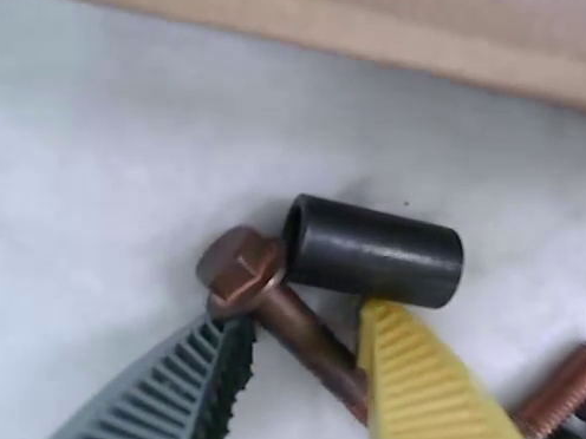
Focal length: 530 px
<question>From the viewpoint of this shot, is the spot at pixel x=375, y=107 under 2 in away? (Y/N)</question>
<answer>N.</answer>
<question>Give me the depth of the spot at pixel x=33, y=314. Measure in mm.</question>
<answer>119 mm.</answer>
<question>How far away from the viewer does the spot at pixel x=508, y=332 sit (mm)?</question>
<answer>137 mm.</answer>
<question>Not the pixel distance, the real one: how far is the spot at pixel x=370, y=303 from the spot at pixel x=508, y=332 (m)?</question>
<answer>0.043 m.</answer>
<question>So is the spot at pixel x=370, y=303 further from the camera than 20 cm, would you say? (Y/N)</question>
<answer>N.</answer>
